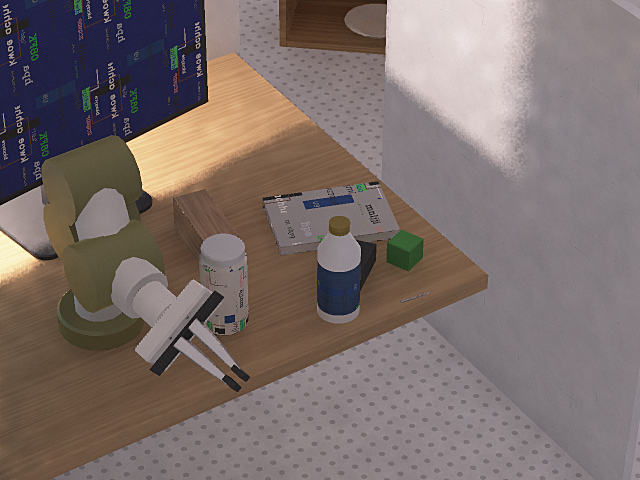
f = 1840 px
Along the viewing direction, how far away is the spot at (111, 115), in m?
2.80 m
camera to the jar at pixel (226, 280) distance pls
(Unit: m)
2.54 m
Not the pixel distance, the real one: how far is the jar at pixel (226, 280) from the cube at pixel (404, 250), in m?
0.30 m
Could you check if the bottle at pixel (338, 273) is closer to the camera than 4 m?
yes
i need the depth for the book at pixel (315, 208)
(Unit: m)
2.82 m
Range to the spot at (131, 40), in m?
2.75 m
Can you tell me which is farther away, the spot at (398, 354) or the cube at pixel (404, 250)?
the spot at (398, 354)
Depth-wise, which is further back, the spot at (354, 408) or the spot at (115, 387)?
the spot at (354, 408)
